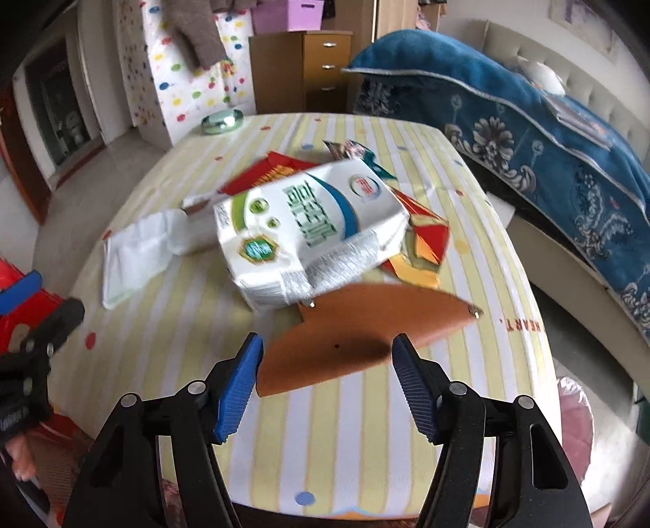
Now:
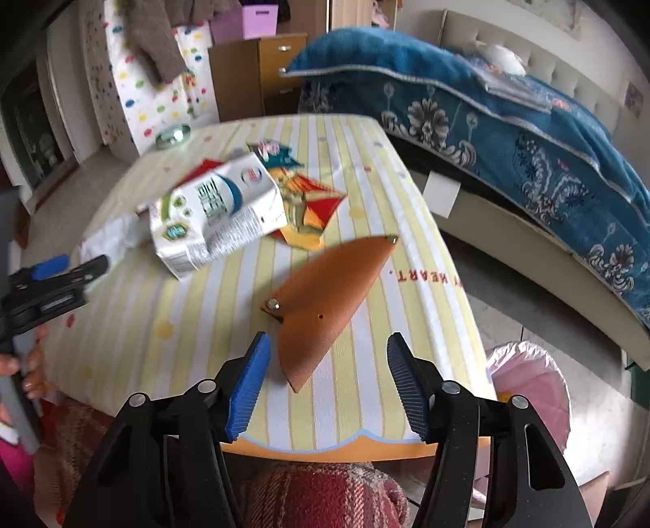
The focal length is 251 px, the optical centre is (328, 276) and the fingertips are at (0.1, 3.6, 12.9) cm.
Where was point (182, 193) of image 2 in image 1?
[262, 196]
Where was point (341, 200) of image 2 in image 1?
[448, 229]
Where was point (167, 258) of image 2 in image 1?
[249, 289]
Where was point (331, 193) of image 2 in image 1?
[436, 219]
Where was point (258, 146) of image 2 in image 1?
[343, 146]
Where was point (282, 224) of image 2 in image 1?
[393, 253]
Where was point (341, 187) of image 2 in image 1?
[439, 211]
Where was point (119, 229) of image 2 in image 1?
[159, 228]
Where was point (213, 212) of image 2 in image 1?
[312, 227]
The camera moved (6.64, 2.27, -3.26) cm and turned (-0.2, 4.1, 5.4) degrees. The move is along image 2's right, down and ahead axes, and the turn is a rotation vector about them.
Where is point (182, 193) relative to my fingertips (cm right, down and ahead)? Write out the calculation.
Match in image 1: (262, 196)
Lens distortion: too large to triangulate
Depth ≈ 17.5 cm
Right of the camera ≈ -12.2 cm
Down from the camera ≈ -6.9 cm
Offset = (right, down, depth) - fingertips = (-12.2, -6.9, 17.5) - (0.1, 3.6, 12.9) = (-12.3, -10.5, 4.6) cm
Between the fingers? no
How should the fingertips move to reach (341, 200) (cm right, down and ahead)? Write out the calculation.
Match in image 1: (448, 229)
Lens distortion: too large to triangulate
Depth ≈ 22.0 cm
Right of the camera ≈ 1.2 cm
Down from the camera ≈ -6.9 cm
Offset = (right, down, depth) - fingertips = (1.2, -6.9, 22.0) - (0.1, 3.6, 12.9) = (1.1, -10.5, 9.1) cm
Between the fingers? no
